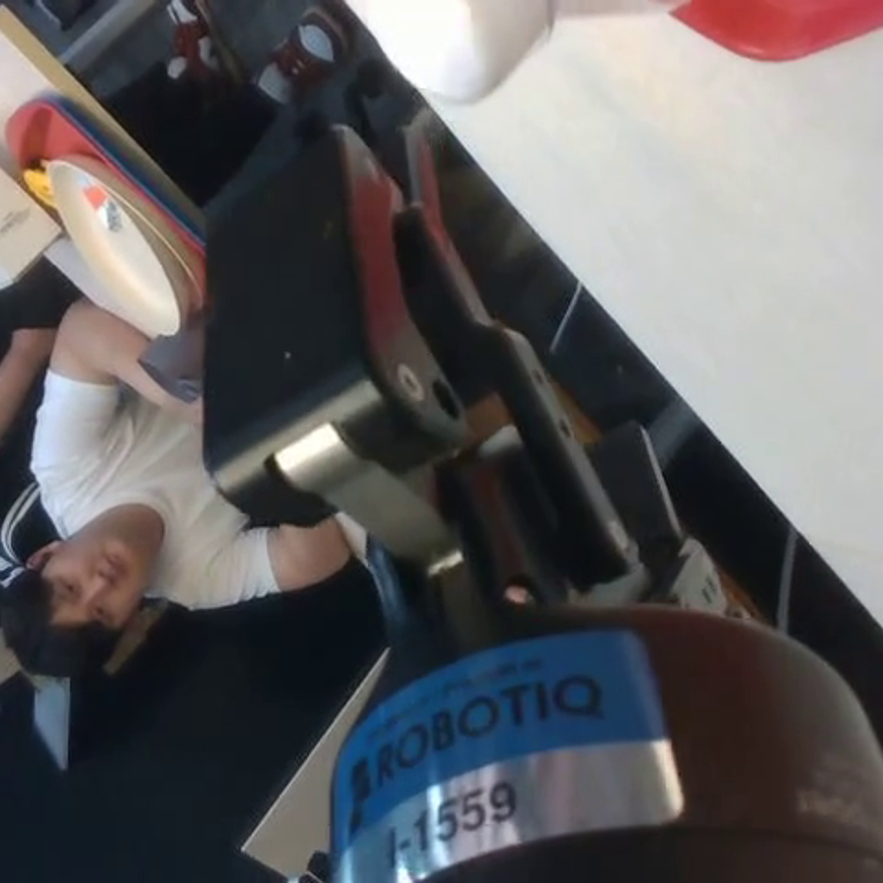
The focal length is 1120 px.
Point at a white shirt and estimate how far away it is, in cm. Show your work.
Position in the image: (107, 451)
Endpoints: (37, 418), (275, 580)
Apparent size = sqrt((275 - 37)^2 + (580 - 418)^2) = 288 px
Actual size: about 48.1 cm
Depth = focal length * actual size / apparent size = 1120 * 48.1 / 288 = 187.1 cm
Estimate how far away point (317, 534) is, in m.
1.851
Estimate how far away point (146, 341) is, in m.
1.693
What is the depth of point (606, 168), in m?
0.592
